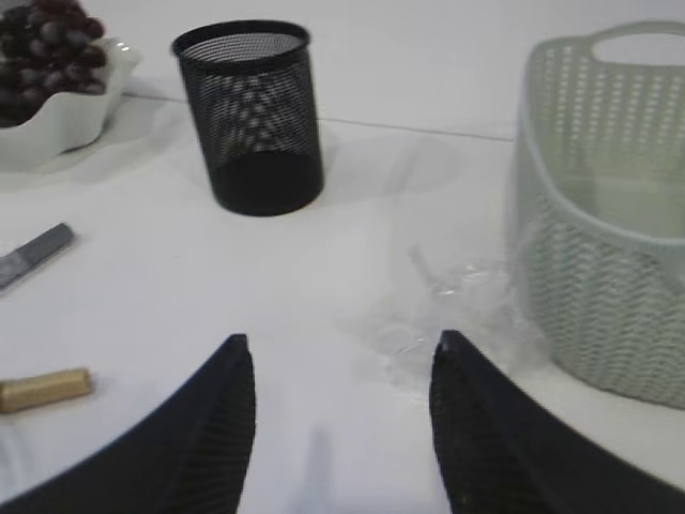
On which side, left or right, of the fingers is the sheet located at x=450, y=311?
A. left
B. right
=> B. right
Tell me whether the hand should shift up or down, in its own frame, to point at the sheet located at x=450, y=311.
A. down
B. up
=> A. down
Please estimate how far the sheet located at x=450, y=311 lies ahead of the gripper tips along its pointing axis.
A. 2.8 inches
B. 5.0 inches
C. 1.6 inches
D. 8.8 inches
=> B. 5.0 inches
